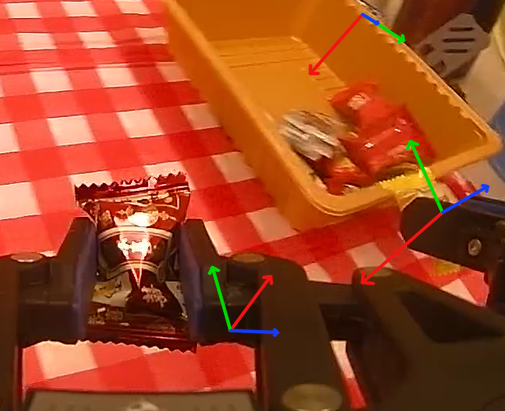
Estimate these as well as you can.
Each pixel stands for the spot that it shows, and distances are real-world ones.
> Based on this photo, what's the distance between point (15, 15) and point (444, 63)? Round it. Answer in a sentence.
I'd say 0.42 m.
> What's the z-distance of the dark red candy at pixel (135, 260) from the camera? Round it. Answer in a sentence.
It's 0.15 m away.
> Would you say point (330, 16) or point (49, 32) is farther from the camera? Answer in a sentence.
Point (330, 16) is further away.
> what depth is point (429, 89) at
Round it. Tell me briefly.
Depth: 0.50 m.
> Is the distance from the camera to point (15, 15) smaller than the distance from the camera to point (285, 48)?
Yes.
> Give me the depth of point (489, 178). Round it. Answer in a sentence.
It's 0.54 m away.
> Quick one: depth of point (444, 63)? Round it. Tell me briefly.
Close to 0.55 m.
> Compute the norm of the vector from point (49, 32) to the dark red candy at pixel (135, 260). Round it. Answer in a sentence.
They're about 0.39 m apart.
